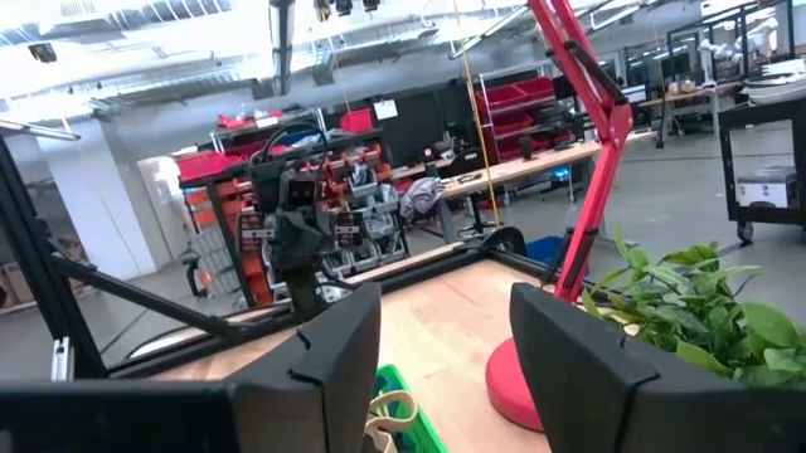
What's the left-right, up-down, front-back correction to get the jaws on the green plant? No need to be exact. Write numbers in words.
Answer:
fourteen centimetres to the right / six centimetres down / ten centimetres forward
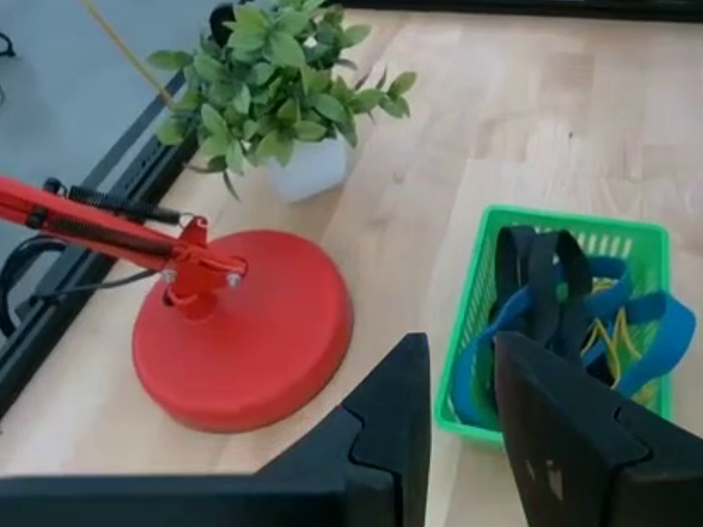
What's the left-right, up-down, front-back correction to get the jaws on the green plant? No need to be exact. Write numbers in words.
Answer:
ten centimetres to the left / three centimetres up / twenty-eight centimetres forward
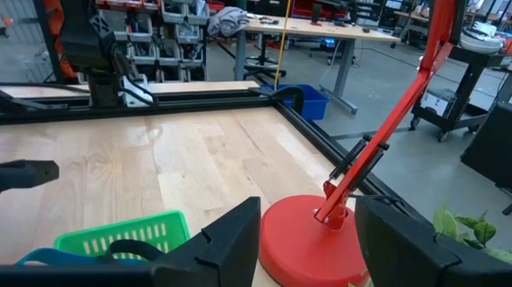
What's the left-right, up-down, front-back correction to get the jaws on the green plant located at (442, 219)? No need to be exact. Write numbers in words.
Answer:
ten centimetres to the right / five centimetres down / eight centimetres forward
